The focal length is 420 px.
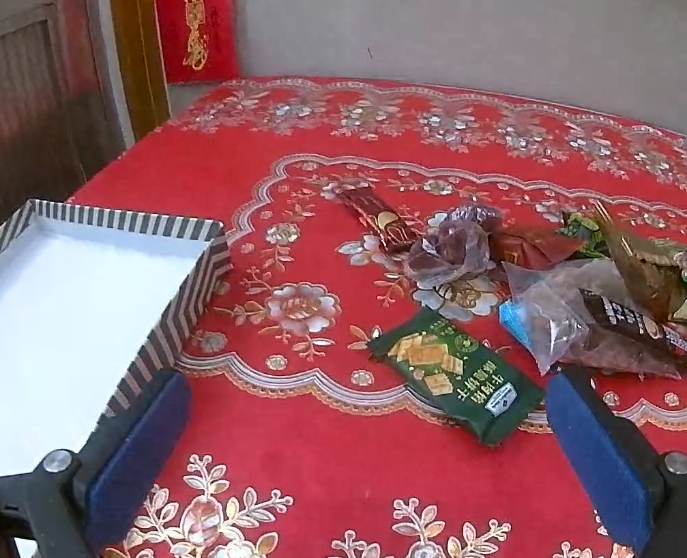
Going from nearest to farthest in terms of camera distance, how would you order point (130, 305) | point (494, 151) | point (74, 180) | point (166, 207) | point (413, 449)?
point (413, 449)
point (130, 305)
point (166, 207)
point (494, 151)
point (74, 180)

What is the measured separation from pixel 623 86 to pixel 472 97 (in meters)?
0.285

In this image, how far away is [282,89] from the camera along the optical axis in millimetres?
607

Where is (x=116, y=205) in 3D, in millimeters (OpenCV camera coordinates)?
(-224, -68, 364)

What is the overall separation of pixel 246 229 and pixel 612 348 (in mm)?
276

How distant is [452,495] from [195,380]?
0.151 metres

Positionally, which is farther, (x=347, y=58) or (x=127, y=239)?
(x=347, y=58)

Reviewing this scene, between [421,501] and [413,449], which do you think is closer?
[421,501]

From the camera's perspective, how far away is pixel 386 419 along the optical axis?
8.29 inches

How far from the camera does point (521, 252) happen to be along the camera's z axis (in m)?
0.267

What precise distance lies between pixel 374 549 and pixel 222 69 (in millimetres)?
750

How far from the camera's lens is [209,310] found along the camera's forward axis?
26.7 cm

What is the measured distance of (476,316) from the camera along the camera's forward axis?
0.858ft

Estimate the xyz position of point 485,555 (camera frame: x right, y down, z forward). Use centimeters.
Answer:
(6.2, 12.7, 15.2)

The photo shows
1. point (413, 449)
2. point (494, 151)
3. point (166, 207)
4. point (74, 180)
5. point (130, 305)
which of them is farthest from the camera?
point (74, 180)

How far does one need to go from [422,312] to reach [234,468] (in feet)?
0.481

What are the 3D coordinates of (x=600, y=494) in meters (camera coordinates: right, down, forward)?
(0.056, 0.050, 0.072)

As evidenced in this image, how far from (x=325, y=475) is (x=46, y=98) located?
2.191 feet

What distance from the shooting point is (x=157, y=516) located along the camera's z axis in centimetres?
16.5

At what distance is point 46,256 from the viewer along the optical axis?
0.994 ft

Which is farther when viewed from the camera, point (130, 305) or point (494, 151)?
point (494, 151)

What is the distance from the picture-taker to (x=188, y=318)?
0.244 meters

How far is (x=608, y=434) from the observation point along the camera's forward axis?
0.074m
